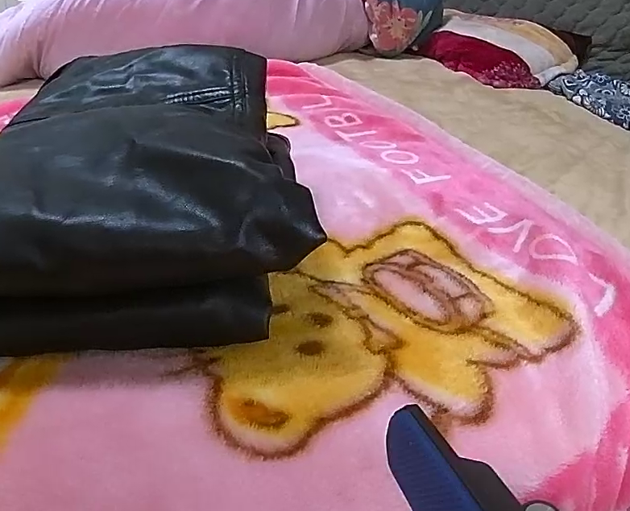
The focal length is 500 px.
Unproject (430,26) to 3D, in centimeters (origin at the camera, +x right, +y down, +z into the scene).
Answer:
(30.2, -53.6, 107.3)

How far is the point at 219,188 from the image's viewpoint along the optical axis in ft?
0.688

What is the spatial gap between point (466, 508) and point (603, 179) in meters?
0.565

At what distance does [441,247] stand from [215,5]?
0.704 meters

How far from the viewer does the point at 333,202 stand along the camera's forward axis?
394mm

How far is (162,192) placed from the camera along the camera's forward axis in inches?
8.34

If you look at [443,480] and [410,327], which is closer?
[443,480]

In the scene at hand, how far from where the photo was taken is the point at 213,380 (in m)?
0.219

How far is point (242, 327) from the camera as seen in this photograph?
23.5 cm

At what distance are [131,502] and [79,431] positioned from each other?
46mm

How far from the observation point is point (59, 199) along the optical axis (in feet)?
0.678

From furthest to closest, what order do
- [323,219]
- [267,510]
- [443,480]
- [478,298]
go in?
1. [323,219]
2. [478,298]
3. [267,510]
4. [443,480]

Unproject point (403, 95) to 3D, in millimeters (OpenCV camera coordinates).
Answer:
(152, -255, 768)

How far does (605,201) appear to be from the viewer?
0.465 m

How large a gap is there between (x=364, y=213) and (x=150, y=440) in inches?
9.70

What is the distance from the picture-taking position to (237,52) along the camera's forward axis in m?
0.357

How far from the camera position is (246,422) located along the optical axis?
20.0 cm

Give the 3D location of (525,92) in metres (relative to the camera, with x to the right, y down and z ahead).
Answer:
(0.420, -0.306, 0.857)

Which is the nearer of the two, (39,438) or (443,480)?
(443,480)

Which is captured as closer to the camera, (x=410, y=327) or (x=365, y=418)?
(x=365, y=418)

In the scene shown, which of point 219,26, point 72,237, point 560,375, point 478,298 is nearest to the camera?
point 72,237

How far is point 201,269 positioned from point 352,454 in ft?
0.333

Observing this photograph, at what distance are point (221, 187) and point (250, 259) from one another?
34mm
